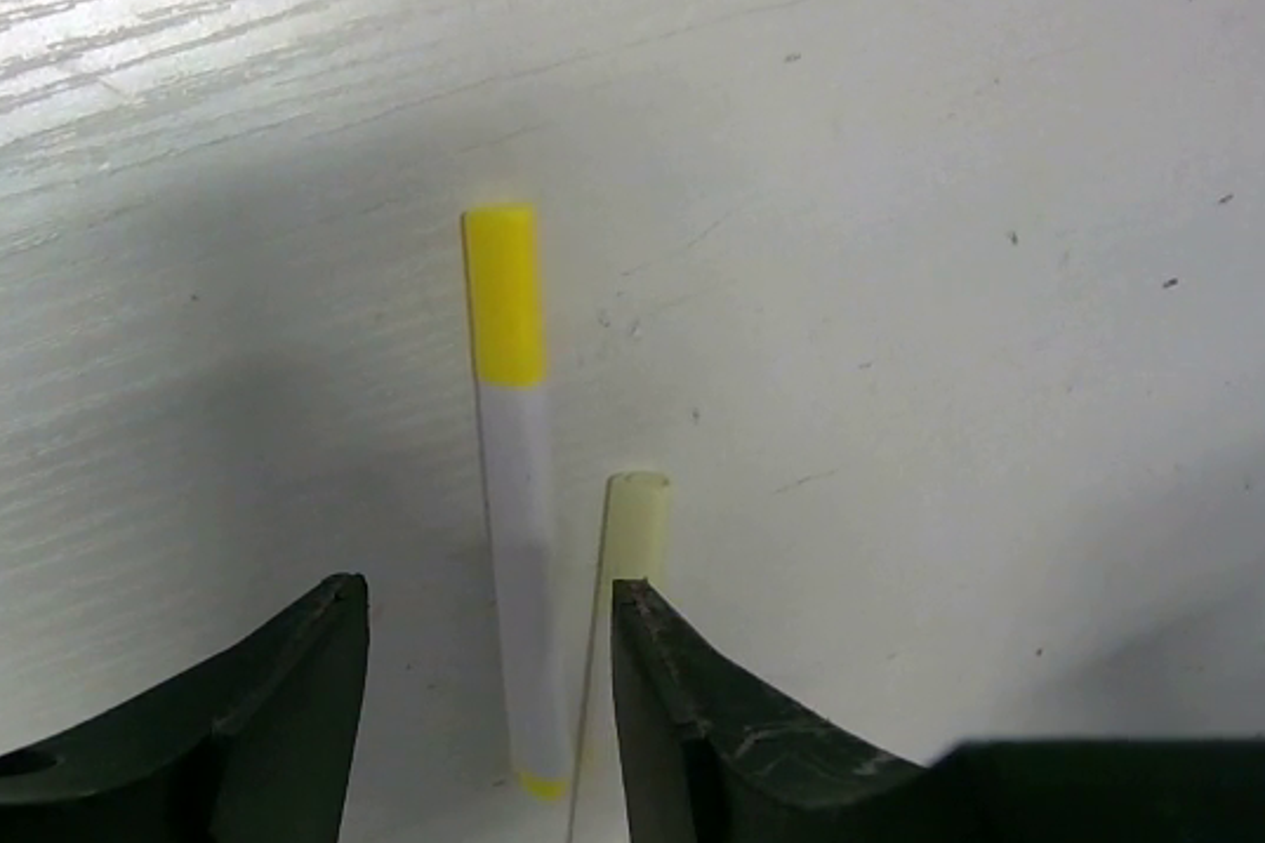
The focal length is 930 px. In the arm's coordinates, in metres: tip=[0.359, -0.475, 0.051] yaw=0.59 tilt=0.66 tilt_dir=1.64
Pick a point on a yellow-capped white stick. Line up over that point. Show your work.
Yellow-capped white stick: at (502, 267)
Where the gripper would land: (432, 531)
Error right in the picture ≈ 0.014 m
Error up in the picture ≈ 0.050 m
Picture right, in the arm's axes = (cos(yaw), sin(yaw)) = (cos(0.59), sin(0.59)) = (0.831, 0.556)
Picture up, in the arm's axes = (-sin(yaw), cos(yaw)) = (-0.556, 0.831)
Move = error right · picture right + error up · picture up = 0.014 · (0.831, 0.556) + 0.050 · (-0.556, 0.831) = (-0.016, 0.049) m
Target = tip + move = (0.359, -0.475) + (-0.016, 0.049) = (0.343, -0.426) m
Distance to move = √((-0.016)² + 0.049²) = 0.052 m
Lined up before moving (within 0.02 m)? 0.052 ≥ 0.02, so no
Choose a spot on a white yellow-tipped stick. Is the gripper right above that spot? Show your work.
White yellow-tipped stick: at (634, 542)
Where the gripper would land: (432, 531)
Error right in the picture ≈ 0.042 m
Error up in the picture ≈ -0.006 m
Picture right, in the arm's axes = (cos(yaw), sin(yaw)) = (cos(0.59), sin(0.59)) = (0.831, 0.556)
Picture up, in the arm's axes = (-sin(yaw), cos(yaw)) = (-0.556, 0.831)
Move = error right · picture right + error up · picture up = 0.042 · (0.831, 0.556) + (-0.006) · (-0.556, 0.831) = (0.038, 0.018) m
Target = tip + move = (0.359, -0.475) + (0.038, 0.018) = (0.397, -0.457) m
Distance to move = √(0.038² + 0.018²) = 0.042 m
Lined up (within 0.02 m)? 0.042 ≥ 0.02, so no
